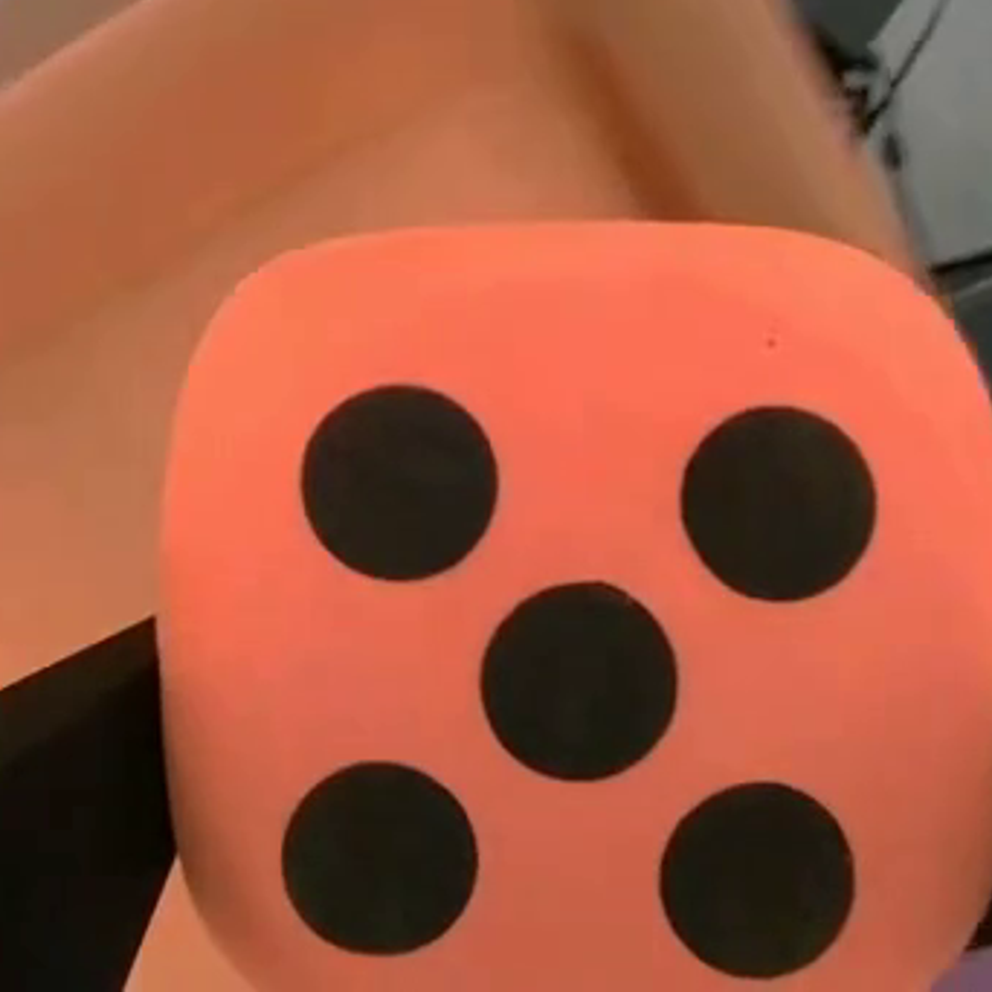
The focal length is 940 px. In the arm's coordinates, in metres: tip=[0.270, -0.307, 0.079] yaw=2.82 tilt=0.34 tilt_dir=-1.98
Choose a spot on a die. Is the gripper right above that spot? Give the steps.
Die: at (593, 630)
Where the gripper would land: (561, 634)
Error right in the picture ≈ -0.001 m
Error up in the picture ≈ 0.006 m
Picture right, in the arm's axes = (cos(yaw), sin(yaw)) = (cos(2.82), sin(2.82)) = (-0.949, 0.316)
Picture up, in the arm's axes = (-sin(yaw), cos(yaw)) = (-0.316, -0.949)
Move = error right × picture right + error up × picture up = -0.001 × (-0.949, 0.316) + 0.006 × (-0.316, -0.949) = (-0.001, -0.006) m
Goal = tip + move = (0.270, -0.307) + (-0.001, -0.006) = (0.269, -0.313) m
Distance to move = √((-0.001)² + (-0.006)²) = 0.006 m
Lined up (within 0.02 m)? 0.006 < 0.02, so yes
